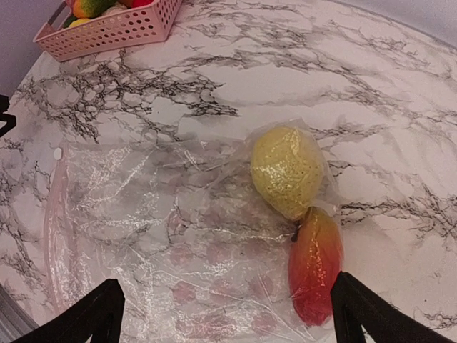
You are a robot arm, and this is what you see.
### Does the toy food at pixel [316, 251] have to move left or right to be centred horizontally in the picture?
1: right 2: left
2

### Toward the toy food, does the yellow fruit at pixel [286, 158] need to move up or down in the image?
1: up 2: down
2

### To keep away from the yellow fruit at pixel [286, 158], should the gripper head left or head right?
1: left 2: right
1

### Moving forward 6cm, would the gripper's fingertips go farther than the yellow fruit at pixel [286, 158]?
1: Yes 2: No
2

